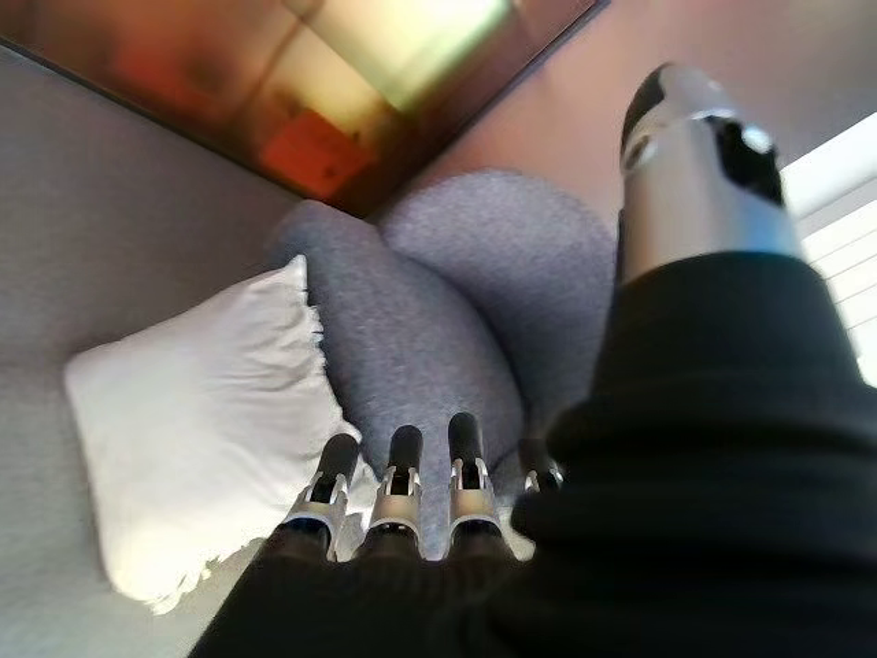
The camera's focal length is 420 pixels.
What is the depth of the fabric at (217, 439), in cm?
55.8
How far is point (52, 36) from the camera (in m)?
0.870
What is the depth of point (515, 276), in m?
1.075
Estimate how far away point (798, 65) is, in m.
0.979
